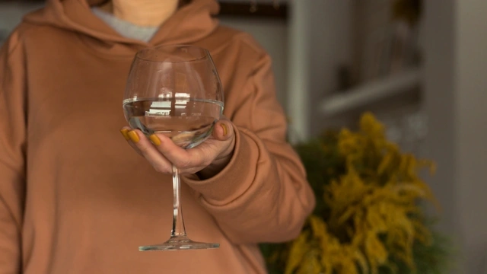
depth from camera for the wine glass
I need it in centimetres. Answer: About 96.8cm.
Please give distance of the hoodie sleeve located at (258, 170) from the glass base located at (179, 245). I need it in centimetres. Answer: About 17.8cm.
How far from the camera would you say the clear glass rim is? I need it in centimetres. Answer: About 104.0cm.
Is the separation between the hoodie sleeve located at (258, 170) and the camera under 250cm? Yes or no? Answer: Yes.
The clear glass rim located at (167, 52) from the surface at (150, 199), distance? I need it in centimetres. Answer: About 25.3cm.
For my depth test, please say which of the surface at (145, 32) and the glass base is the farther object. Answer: The surface at (145, 32).
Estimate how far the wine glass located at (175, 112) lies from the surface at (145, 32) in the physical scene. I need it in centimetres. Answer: About 38.7cm.
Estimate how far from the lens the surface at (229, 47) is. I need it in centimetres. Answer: About 133.3cm.
